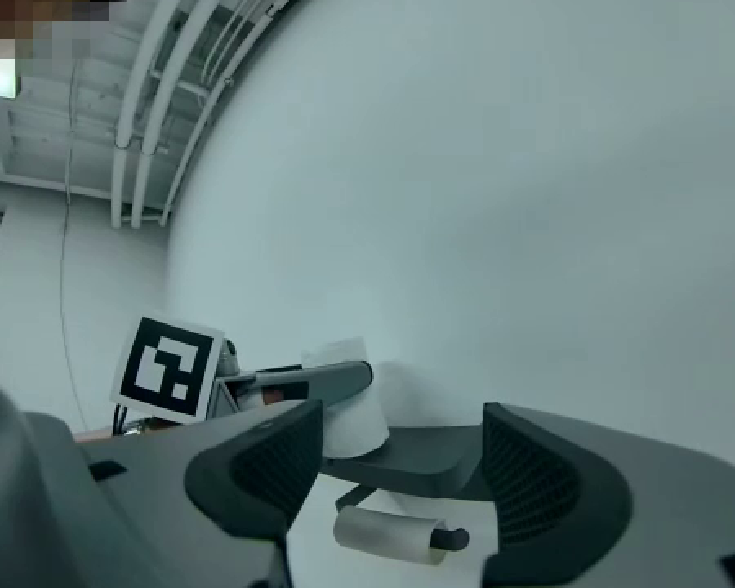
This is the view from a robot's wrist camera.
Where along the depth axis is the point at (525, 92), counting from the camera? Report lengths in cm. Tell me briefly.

The point at (525, 92) is at a depth of 18.4 centimeters.

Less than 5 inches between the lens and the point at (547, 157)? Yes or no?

no

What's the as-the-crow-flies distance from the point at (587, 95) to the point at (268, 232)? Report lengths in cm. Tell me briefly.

Straight-line distance, the point at (587, 95) to the point at (268, 232): 56.0 centimeters.

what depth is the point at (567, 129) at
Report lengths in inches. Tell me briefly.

Looking through the camera, the point at (567, 129) is about 6.3 inches away.

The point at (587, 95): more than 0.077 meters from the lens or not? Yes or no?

yes

